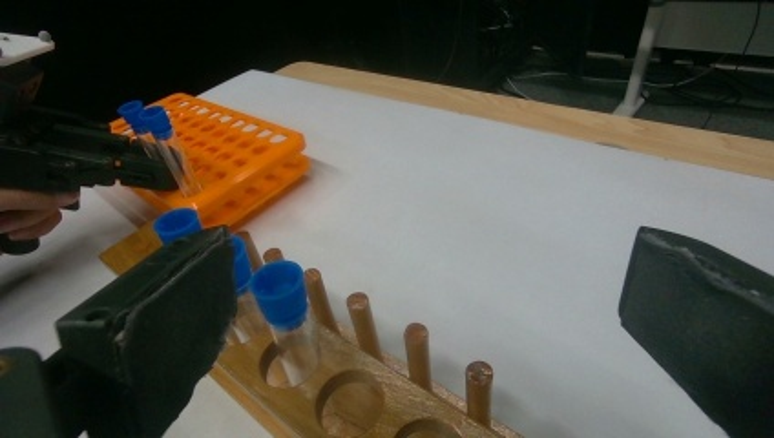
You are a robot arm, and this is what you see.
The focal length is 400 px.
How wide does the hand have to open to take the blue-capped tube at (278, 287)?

1.3 centimetres

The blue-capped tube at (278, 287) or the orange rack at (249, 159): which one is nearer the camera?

the blue-capped tube

